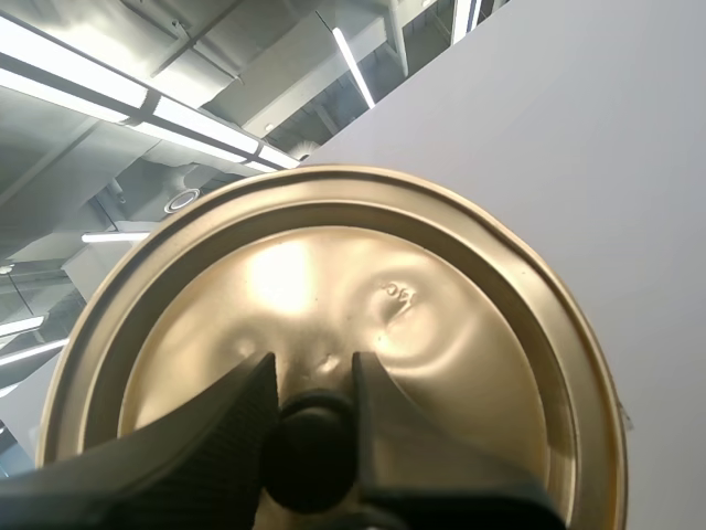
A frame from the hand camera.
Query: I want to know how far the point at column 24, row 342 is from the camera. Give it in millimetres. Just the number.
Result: 1340
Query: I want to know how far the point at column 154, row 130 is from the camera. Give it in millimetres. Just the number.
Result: 910
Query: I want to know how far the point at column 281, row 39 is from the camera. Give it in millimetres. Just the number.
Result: 1288
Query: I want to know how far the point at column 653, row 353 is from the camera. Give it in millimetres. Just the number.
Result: 248
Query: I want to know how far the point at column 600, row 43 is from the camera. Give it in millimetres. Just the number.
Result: 284
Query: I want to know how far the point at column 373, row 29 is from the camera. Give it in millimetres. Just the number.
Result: 1570
